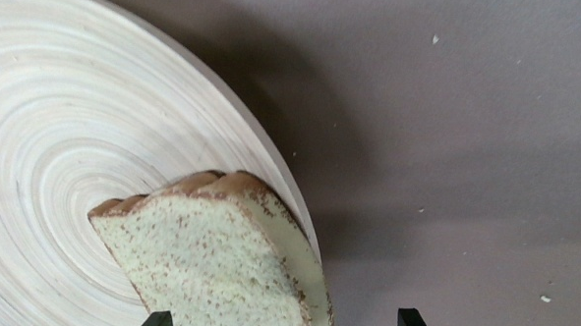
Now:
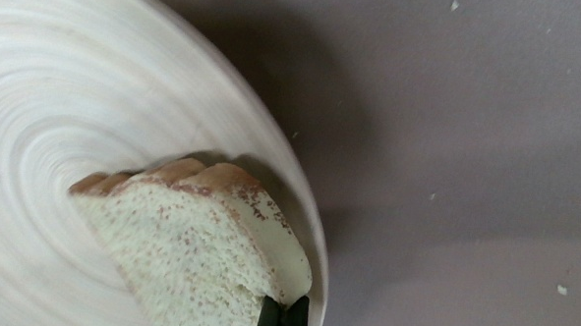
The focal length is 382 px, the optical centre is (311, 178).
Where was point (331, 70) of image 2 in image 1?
[327, 96]
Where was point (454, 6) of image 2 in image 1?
[435, 40]
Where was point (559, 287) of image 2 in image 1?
[544, 296]
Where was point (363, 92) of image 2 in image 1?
[355, 116]
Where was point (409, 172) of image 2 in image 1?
[399, 188]
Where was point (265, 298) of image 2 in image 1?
moved
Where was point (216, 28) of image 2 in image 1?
[223, 59]
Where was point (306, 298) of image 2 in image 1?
on the gripper
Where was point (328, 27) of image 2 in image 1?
[324, 58]
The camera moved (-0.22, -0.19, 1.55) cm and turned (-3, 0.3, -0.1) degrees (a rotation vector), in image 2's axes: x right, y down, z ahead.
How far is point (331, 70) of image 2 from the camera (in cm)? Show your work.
Same point in image 1: (327, 96)
Lens distortion: small
Without the rotation = (327, 96) rotated by (3, -0.3, 0.1) degrees = (325, 75)
Shift in x = 325 − 331 = -6 px, too small to triangulate
Depth ≈ 17.1 cm
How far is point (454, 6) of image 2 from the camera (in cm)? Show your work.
Same point in image 1: (435, 40)
Lens distortion: small
Without the rotation = (435, 40) rotated by (3, -0.3, 0.1) degrees = (436, 17)
Shift in x = 436 − 454 = -18 px
Pixels from centre = 436 − 311 = 125 px
Depth = (focal length × move right − pixels from centre × move ahead) / shift = (382 × (-0.22) − 125 × 1.55) / (-18) = (-84.04 − 193.75) / (-18) = -277.79 / (-18) = 15.4 cm
